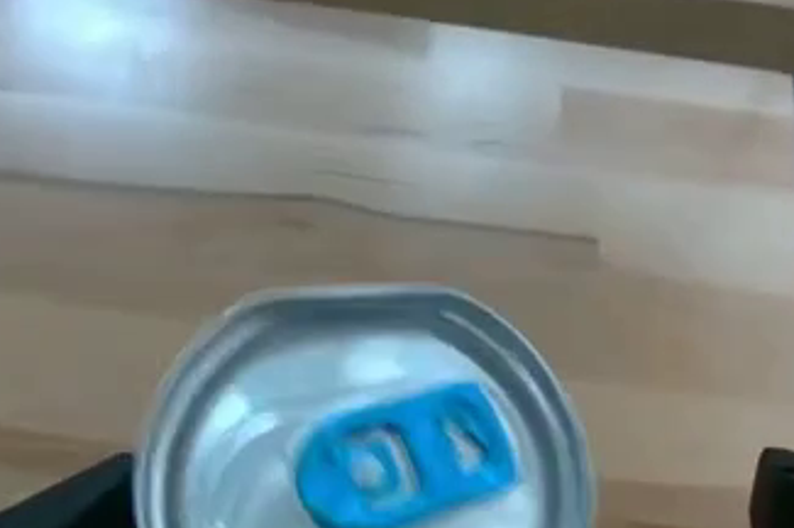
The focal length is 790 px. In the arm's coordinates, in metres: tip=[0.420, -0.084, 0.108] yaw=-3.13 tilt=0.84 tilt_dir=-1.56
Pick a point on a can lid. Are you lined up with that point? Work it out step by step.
Can lid: at (367, 473)
Where the gripper would land, going straight down: (460, 494)
Error right in the picture ~ -0.013 m
Error up in the picture ~ 0.000 m
Picture right, in the arm's axes = (cos(yaw), sin(yaw)) = (cos(-3.13), sin(-3.13)) = (-1.000, -0.012)
Picture up, in the arm's axes = (-sin(yaw), cos(yaw)) = (0.012, -1.000)
Move = error right * picture right + error up * picture up = -0.013 * (-1.000, -0.012) + 0.000 * (0.012, -1.000) = (0.013, 0.000) m
Goal = tip + move = (0.420, -0.084) + (0.013, 0.000) = (0.433, -0.084) m
Distance to move = sqrt(0.013**2 + 0.000**2) = 0.013 m
Lined up (within 0.02 m)? 0.013 < 0.02, so yes
